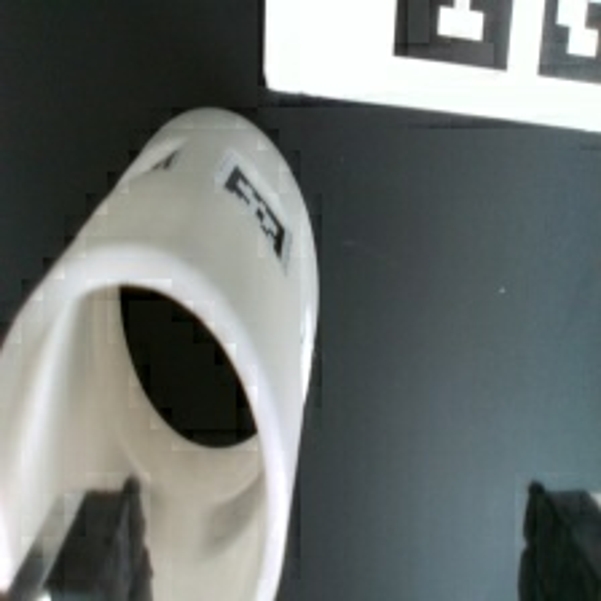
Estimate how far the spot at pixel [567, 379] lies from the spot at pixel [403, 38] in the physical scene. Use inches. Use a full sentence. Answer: From the spot at pixel [403, 38] to the spot at pixel [567, 379] it is 4.6 inches.
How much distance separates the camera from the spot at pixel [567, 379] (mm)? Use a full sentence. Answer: The spot at pixel [567, 379] appears at a camera distance of 198 millimetres.
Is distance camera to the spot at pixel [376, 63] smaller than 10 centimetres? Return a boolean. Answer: false
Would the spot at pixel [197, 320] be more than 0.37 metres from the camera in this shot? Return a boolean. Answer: false
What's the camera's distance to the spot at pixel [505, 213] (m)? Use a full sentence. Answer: The range from the camera to the spot at pixel [505, 213] is 0.186 metres.
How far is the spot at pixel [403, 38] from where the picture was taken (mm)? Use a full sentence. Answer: The camera is separated from the spot at pixel [403, 38] by 172 millimetres.
